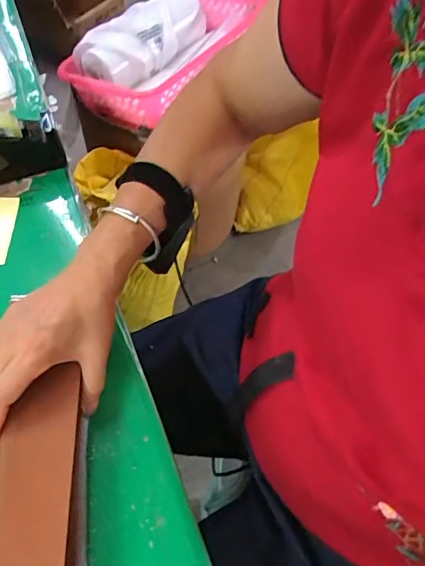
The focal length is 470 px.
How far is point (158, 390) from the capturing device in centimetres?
53.9

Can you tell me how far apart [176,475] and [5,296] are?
242mm

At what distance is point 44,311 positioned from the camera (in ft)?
1.19

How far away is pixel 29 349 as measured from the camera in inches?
13.67

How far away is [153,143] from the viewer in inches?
16.23

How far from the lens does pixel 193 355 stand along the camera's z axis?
53.5 cm

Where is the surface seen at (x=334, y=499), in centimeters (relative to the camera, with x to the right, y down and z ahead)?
(9.6, 17.5, 39.5)

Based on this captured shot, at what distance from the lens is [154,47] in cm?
82.9

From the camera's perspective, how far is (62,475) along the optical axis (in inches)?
13.63

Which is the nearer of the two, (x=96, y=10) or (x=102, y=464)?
(x=102, y=464)

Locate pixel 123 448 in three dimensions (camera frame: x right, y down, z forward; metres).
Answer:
(-0.079, 0.144, 0.403)

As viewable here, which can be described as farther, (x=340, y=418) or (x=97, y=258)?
(x=97, y=258)

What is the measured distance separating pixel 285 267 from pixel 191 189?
31.11 inches

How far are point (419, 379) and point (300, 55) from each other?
20.6 centimetres

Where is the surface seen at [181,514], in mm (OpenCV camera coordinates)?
(-26, 188, 382)

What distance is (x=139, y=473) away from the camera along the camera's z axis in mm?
393

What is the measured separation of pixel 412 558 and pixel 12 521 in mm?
298

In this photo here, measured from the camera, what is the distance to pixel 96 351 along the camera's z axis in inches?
14.95

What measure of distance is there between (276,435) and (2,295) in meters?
0.30

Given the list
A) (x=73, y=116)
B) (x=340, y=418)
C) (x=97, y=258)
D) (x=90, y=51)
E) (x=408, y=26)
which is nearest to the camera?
(x=408, y=26)

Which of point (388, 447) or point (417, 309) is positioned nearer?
point (417, 309)

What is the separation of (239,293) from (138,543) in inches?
11.68

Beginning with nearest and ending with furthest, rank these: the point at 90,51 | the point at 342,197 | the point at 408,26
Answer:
the point at 408,26, the point at 342,197, the point at 90,51
